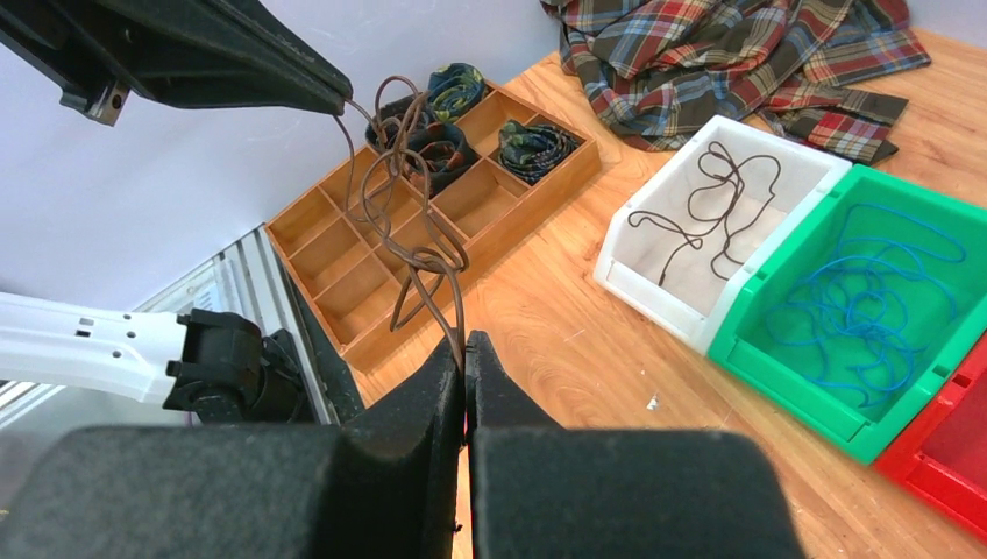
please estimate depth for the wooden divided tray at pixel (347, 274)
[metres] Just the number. 0.549
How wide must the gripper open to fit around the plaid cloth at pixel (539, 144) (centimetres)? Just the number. 7.5
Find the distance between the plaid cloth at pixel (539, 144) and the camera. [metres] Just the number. 0.537
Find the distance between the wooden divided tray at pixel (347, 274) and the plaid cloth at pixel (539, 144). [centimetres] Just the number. 25.2
